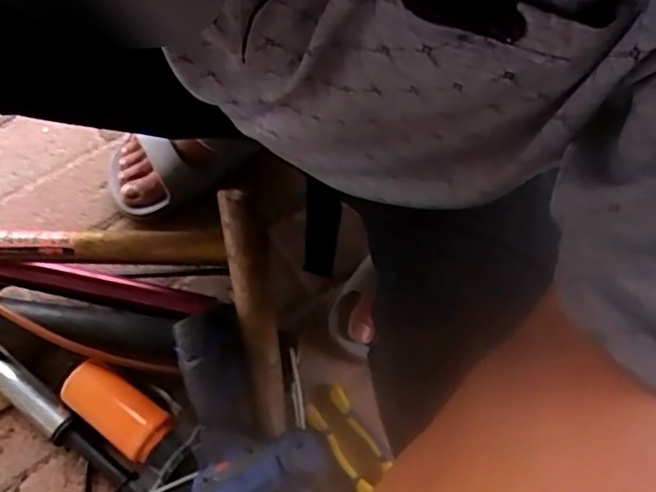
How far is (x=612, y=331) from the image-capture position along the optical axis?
211 millimetres

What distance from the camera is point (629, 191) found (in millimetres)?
189

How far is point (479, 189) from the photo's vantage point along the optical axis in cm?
30.8

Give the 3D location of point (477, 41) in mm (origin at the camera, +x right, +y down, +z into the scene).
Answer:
(50, -68, 210)

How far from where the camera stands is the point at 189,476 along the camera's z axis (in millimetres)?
576

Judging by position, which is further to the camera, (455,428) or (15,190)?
(15,190)

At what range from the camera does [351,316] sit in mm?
651

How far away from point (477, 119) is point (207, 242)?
43.9 cm

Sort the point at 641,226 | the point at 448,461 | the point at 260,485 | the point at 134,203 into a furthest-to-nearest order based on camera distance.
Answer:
the point at 134,203 → the point at 260,485 → the point at 448,461 → the point at 641,226

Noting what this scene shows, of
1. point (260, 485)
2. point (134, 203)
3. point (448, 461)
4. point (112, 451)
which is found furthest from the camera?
point (134, 203)

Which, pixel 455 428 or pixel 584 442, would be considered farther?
pixel 455 428

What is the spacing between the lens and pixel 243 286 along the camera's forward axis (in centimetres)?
59.2

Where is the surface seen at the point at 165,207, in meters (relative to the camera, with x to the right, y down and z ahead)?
(-0.183, -0.044, 0.710)

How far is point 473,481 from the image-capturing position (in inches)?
8.06

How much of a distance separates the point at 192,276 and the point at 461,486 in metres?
0.535

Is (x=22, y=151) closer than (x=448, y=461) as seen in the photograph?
No

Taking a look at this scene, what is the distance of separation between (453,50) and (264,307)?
1.363 feet

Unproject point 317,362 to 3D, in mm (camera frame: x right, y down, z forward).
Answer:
(-10, 119, 649)

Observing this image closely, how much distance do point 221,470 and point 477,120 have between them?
0.411 m

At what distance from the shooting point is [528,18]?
0.197 m

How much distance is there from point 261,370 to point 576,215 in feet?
1.404

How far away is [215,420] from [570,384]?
1.274 ft

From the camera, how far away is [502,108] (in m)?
0.236
